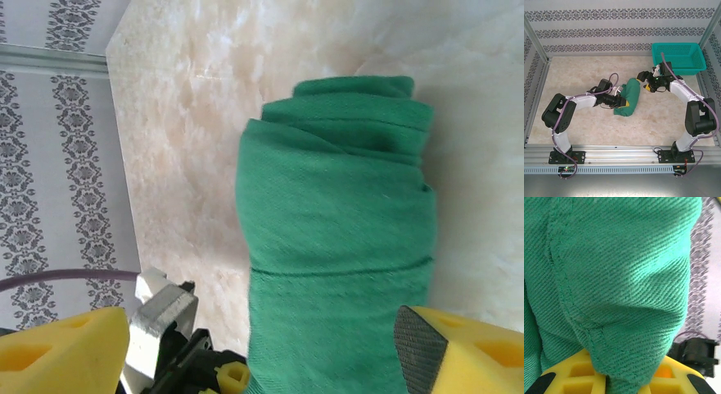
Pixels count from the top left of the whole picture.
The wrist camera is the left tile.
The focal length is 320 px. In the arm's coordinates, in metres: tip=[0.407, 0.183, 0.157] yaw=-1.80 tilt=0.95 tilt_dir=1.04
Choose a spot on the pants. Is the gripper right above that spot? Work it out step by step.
Pants: at (336, 238)
Where the gripper would land: (411, 257)
Gap right in the picture ~ -0.020 m
Gap up in the picture ~ 0.009 m
Picture right, in the arm's axes = (cos(yaw), sin(yaw)) = (cos(-1.80), sin(-1.80)) = (-0.227, -0.974)
Picture up, in the arm's axes = (-sin(yaw), cos(yaw)) = (0.974, -0.227)
Move = gap right * picture right + gap up * picture up = -0.020 * (-0.227, -0.974) + 0.009 * (0.974, -0.227) = (0.013, 0.017) m
Goal = tip + move = (0.407, 0.183) + (0.013, 0.017) = (0.420, 0.200) m
Distance to move = sqrt(0.013**2 + 0.017**2) = 0.021 m
Lined up (within 0.02 m)? 0.021 >= 0.02, so no
